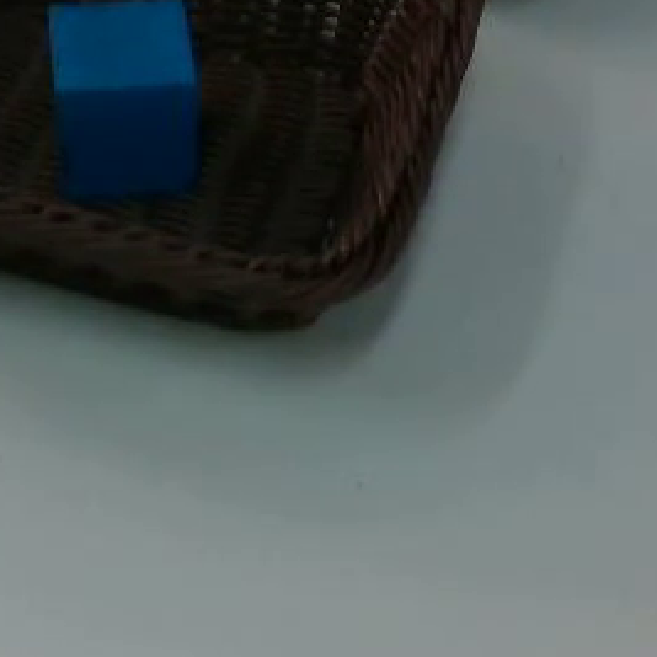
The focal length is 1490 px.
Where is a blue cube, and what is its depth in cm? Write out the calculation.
Position in the image: (126, 79)
Opposite edges: (120, 3), (133, 194)
Size in pixels = √((133 - 120)² + (194 - 3)²) = 191 px
True size ≈ 6.8 cm
Depth = focal length · true size / size in pixels = 1490 · 6.8 / 191 = 53.0 cm
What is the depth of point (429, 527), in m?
0.46
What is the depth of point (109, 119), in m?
0.52
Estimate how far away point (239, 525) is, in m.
0.46
